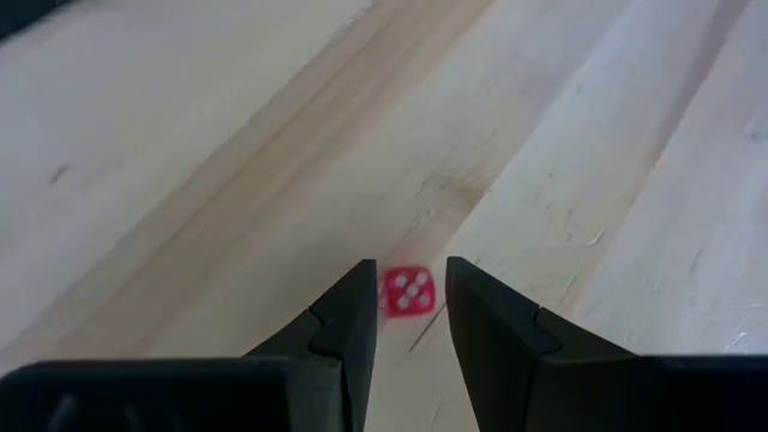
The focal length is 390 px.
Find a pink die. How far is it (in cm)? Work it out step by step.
Pixel: (409, 282)
Endpoints: (408, 267), (408, 315)
Apparent size = 315 - 267 = 48 px
Real size ≈ 1.4 cm
Distance from the camera = focal length × real size / apparent size = 390 × 1.4 / 48 = 11.4 cm
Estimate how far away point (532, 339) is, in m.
0.07
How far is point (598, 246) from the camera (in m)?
0.14
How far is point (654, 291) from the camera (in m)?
0.14
